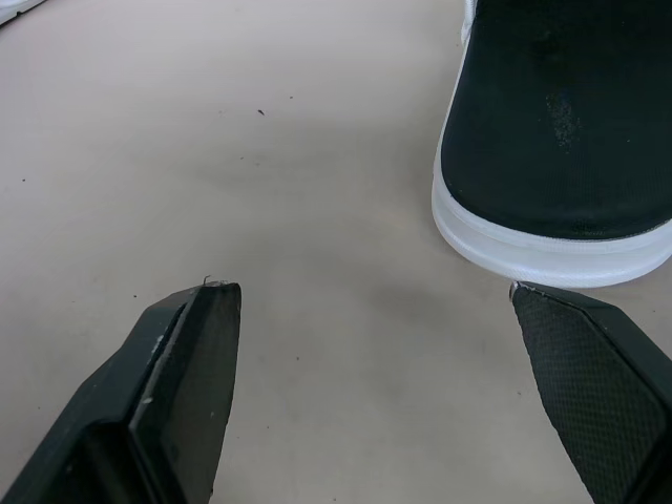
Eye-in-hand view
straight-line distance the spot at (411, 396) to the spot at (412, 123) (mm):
111
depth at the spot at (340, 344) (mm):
123
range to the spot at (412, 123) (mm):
170
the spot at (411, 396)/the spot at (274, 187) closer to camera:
spot at (411, 396)
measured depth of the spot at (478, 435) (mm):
96
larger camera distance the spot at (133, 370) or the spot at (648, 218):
spot at (648, 218)
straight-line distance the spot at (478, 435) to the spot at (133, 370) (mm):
78
